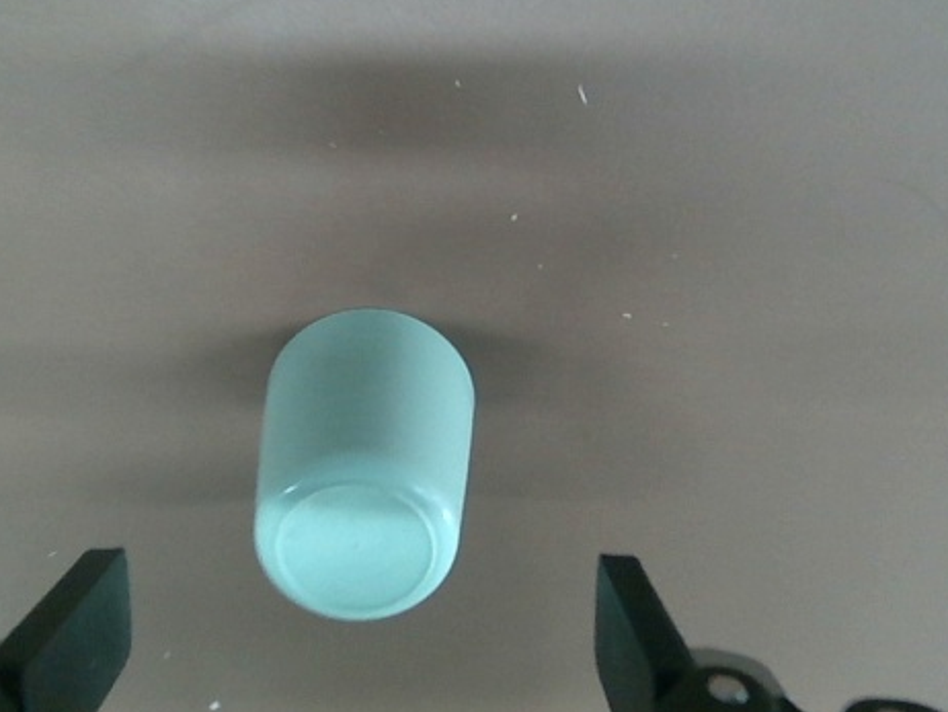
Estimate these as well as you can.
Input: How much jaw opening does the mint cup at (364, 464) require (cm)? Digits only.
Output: 6.5
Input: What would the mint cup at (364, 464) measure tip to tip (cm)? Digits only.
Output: 10.2
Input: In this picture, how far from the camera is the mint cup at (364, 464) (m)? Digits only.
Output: 0.211
